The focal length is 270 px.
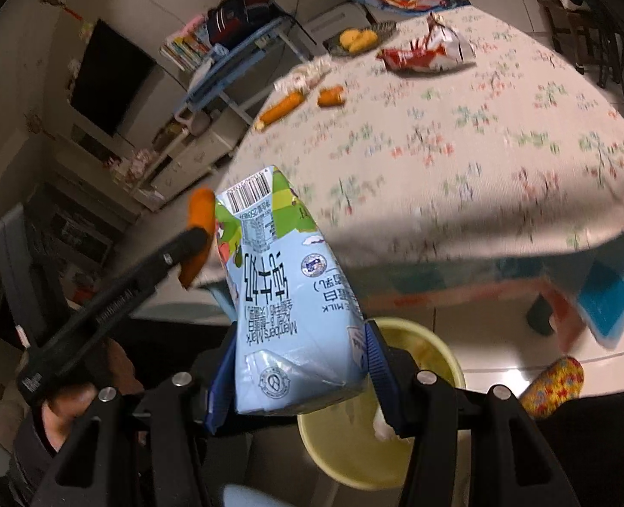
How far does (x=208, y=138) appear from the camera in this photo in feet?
5.05

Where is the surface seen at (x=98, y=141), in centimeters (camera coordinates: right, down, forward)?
(-244.7, -133.2, 209.1)

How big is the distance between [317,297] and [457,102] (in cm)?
20.9

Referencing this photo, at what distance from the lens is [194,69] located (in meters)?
1.22

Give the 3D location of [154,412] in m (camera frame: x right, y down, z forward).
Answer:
(-0.044, 0.044, 0.054)

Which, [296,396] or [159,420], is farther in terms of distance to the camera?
[296,396]

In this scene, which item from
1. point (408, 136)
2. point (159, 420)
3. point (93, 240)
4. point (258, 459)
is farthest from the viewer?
point (93, 240)

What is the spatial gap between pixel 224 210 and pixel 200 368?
96 mm

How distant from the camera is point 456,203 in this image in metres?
0.14

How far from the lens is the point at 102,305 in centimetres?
9.5

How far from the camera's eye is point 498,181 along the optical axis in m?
0.12

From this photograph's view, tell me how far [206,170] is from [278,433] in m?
1.83

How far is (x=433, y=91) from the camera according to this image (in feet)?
0.67

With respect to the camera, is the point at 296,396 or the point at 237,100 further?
the point at 237,100

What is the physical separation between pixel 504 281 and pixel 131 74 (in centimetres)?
243.5

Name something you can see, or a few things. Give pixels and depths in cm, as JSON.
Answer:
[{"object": "bin", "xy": [359, 453], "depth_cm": 31.1}, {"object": "crumpled milk carton", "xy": [286, 300], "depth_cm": 10.5}]

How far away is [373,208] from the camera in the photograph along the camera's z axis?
175 mm

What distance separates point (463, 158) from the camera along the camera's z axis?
0.15 m
